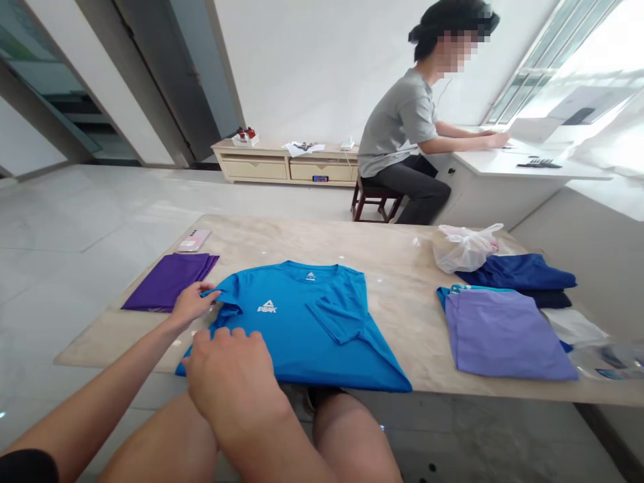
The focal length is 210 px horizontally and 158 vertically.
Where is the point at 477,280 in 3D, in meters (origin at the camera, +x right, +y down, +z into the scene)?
(0.475, 0.158, 0.632)

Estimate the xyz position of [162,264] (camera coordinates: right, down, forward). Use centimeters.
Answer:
(-51.5, 9.9, 68.1)

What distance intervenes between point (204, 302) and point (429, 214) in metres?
1.052

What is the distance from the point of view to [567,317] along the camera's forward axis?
21.45 inches

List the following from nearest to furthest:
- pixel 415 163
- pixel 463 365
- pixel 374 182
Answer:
pixel 463 365 < pixel 374 182 < pixel 415 163

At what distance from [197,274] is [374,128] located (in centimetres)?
112.6

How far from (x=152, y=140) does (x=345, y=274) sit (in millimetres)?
2733

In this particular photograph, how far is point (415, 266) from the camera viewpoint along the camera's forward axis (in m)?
0.697

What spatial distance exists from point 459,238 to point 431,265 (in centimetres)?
14.7

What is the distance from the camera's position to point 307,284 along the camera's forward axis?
0.626m

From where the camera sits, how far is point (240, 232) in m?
0.842

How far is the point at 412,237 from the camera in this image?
83.2 centimetres

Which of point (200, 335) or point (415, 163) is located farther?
point (415, 163)

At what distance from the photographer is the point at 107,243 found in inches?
59.19

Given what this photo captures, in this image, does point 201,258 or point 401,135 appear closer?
point 201,258

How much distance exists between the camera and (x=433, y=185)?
3.263 ft

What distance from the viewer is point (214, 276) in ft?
2.129

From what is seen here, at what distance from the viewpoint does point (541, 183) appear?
849 mm

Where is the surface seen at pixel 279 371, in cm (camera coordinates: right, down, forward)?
(-9.1, 36.6, 44.3)

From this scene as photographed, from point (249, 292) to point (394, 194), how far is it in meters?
1.051

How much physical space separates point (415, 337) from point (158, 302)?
2.235 feet

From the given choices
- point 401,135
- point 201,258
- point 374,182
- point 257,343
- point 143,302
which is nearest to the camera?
point 257,343

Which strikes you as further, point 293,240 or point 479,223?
point 479,223
